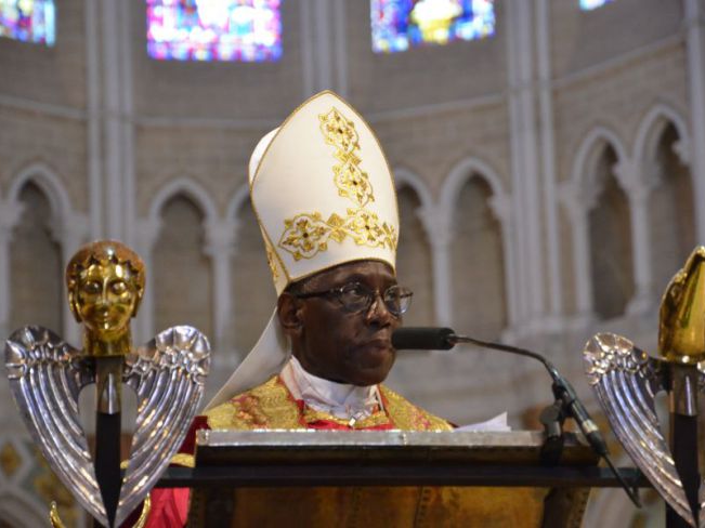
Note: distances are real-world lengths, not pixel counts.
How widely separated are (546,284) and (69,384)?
20968mm

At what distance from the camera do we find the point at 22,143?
27.3 metres

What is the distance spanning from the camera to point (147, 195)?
2820 cm

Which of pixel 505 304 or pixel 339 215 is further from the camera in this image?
pixel 505 304

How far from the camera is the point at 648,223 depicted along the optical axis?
26.0 metres

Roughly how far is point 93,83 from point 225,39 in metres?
1.68

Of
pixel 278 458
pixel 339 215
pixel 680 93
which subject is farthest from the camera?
pixel 680 93

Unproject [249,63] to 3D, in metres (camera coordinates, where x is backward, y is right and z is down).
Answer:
(-29.03, -0.96, -1.88)

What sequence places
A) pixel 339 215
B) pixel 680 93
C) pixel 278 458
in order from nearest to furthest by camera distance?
pixel 278 458
pixel 339 215
pixel 680 93

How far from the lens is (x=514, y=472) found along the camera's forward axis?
6.03 m

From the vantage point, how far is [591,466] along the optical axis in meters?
6.17

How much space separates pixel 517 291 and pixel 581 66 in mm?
2061

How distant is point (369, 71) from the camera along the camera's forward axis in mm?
28730

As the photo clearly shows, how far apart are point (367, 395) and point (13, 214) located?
61.2ft

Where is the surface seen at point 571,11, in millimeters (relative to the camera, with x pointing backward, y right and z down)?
(-27396, 1934, -2236)

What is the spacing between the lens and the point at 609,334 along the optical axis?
677 centimetres

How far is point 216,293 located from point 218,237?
0.52 m

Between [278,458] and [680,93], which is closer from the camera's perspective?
[278,458]

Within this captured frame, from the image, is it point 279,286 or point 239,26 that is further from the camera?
point 239,26

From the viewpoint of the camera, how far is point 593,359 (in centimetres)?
669

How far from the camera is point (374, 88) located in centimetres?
2865

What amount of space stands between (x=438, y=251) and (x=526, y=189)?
43.7 inches

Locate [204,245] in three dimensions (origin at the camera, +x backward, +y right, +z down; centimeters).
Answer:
(-2857, -137, -17)
